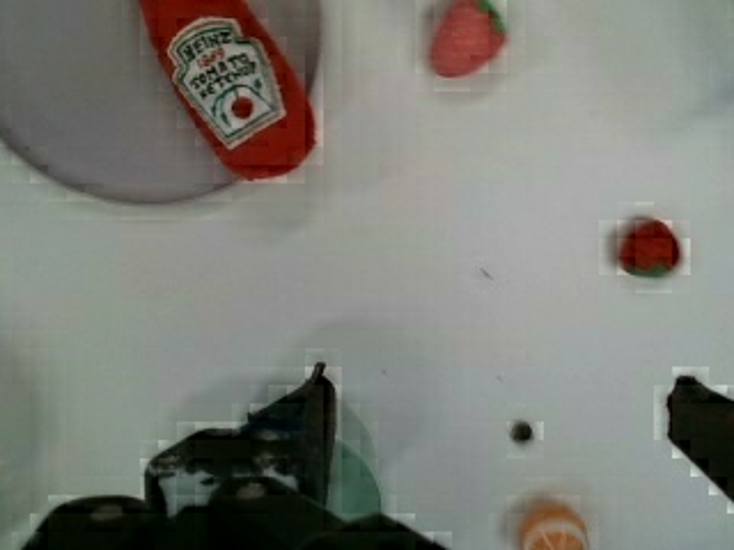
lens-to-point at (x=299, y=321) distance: 0.500 meters
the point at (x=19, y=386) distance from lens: 0.502 meters
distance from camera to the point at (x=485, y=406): 0.499 meters
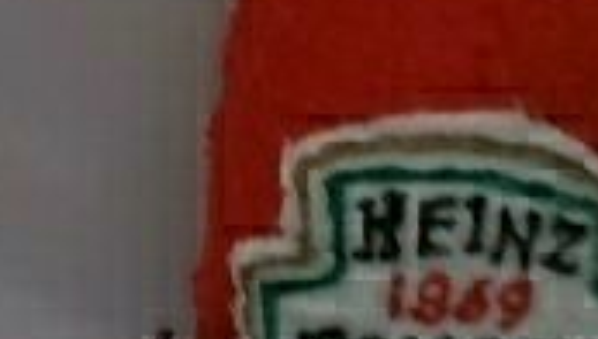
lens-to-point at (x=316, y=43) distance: 0.158 meters
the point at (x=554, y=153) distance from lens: 0.157 meters
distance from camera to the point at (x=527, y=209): 0.157 meters
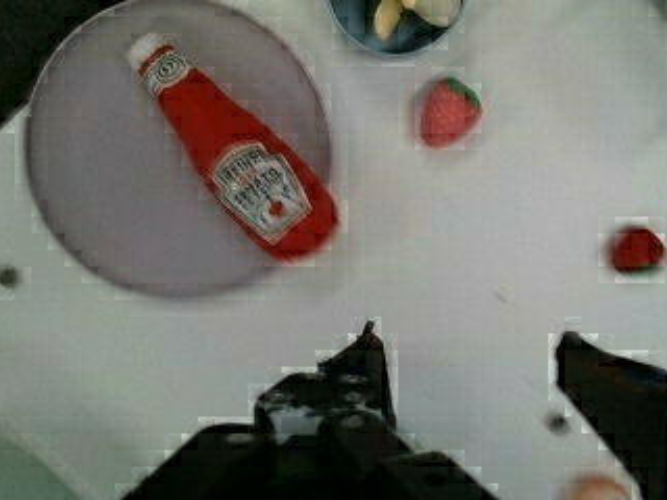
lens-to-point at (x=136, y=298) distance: 0.540 meters
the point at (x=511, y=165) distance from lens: 0.543 meters
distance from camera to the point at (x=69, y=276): 0.538 meters
